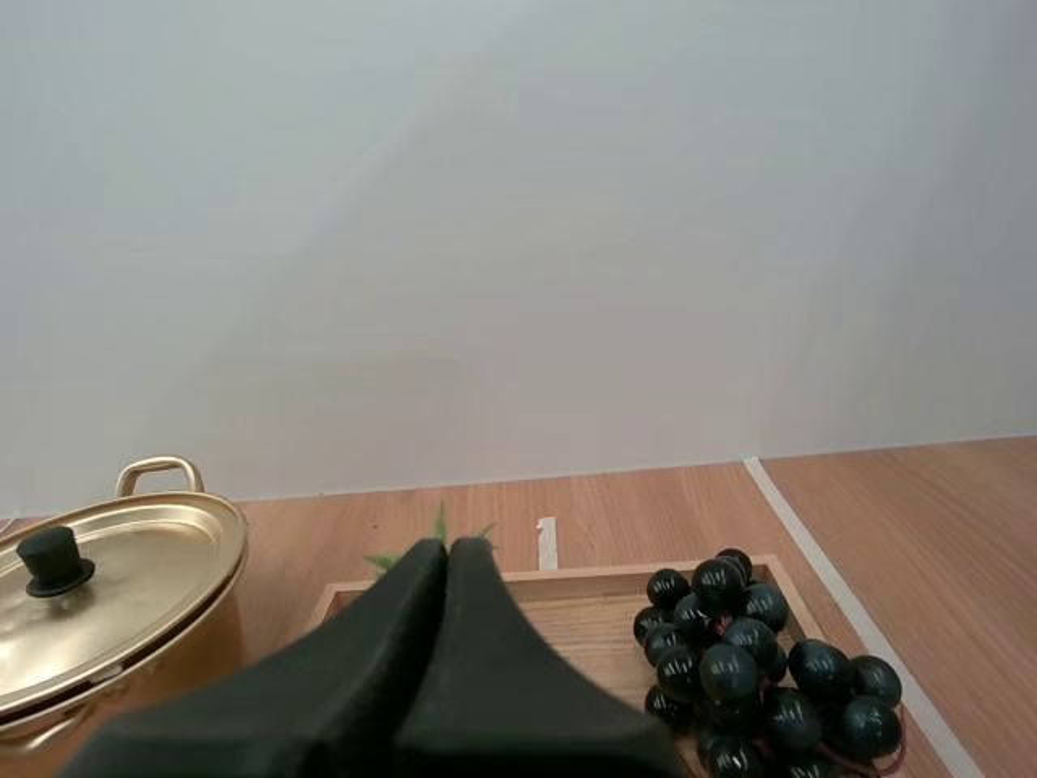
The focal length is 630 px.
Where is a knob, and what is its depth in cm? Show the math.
Pixel: (49, 551)
Edge pixels: (37, 532), (66, 590)
Size in pixels = √((66 − 37)² + (590 − 532)²) = 65 px
Actual size ≈ 3.1 cm
Depth = focal length × actual size ÷ size in pixels = 630 × 3.1 ÷ 65 = 30.0 cm
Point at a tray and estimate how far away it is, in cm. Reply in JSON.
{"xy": [580, 611], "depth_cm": 35.0}
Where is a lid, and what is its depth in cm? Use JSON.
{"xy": [102, 579], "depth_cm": 30.7}
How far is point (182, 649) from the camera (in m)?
0.282
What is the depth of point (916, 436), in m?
0.498
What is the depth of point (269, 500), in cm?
52.3
